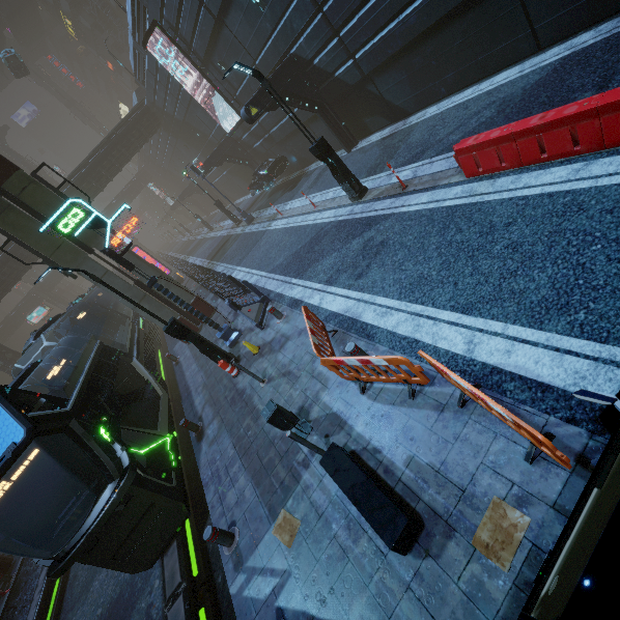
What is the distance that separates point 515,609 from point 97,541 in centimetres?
823

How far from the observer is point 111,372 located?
11.1 metres

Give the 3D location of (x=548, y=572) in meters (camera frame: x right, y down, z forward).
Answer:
(1.29, 1.42, 1.77)

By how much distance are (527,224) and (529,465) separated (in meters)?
4.16

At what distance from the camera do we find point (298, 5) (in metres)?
12.7

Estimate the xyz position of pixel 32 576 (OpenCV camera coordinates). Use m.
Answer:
(-11.43, 11.02, 13.98)

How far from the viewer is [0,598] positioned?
533 inches

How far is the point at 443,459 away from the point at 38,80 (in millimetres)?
93769

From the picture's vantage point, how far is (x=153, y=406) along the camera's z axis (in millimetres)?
11435

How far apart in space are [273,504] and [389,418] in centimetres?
277

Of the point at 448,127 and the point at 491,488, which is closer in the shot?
the point at 491,488

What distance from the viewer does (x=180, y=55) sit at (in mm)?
20636

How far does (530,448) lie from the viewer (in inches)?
145

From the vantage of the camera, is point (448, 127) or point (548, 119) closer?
point (548, 119)

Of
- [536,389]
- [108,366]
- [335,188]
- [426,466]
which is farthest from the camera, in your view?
[335,188]

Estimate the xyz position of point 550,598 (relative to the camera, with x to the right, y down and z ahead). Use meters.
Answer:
(1.30, 1.56, 1.77)

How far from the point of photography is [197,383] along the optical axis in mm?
12574

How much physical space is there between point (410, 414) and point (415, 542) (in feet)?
5.58

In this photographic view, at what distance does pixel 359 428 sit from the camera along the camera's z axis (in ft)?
19.0

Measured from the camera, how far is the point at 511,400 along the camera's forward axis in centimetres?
426

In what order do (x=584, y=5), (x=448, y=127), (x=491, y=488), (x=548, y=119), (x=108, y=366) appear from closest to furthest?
(x=491, y=488), (x=548, y=119), (x=584, y=5), (x=448, y=127), (x=108, y=366)

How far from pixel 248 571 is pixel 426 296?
5.86 metres

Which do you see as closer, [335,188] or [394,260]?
[394,260]
